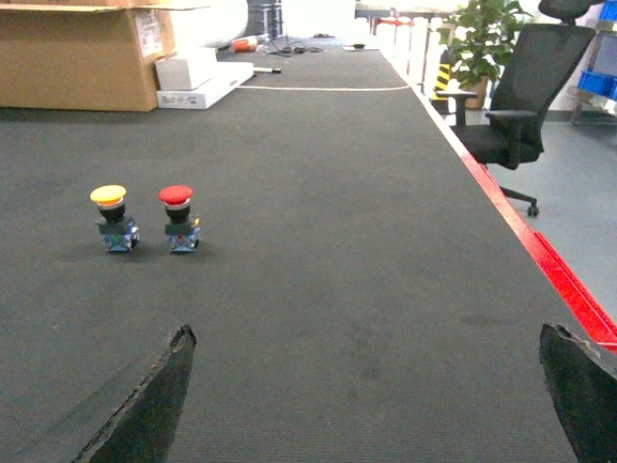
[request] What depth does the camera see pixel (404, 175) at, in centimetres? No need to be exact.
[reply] 79
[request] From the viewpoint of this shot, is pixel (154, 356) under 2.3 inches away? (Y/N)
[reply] N
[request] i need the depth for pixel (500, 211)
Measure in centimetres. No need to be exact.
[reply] 66
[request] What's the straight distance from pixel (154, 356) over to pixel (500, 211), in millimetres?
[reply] 662
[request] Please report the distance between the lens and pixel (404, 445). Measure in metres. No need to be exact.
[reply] 0.31
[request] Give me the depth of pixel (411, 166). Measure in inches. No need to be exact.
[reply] 33
